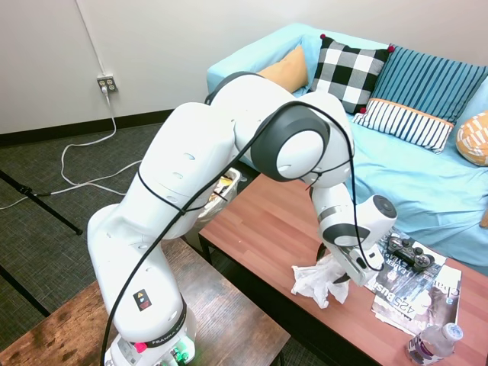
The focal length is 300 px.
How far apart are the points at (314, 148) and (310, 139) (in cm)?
1.3
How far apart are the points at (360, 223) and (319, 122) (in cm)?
38.6
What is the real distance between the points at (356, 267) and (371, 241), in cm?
11.1
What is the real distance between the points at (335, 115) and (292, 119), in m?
0.121
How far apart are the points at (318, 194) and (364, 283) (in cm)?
27.4
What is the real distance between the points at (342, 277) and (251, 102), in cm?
67.1
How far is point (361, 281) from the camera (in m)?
0.796
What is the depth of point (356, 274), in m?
0.810
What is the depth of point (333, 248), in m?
0.867
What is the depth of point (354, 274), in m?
0.815
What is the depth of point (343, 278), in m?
0.871
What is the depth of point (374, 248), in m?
0.782
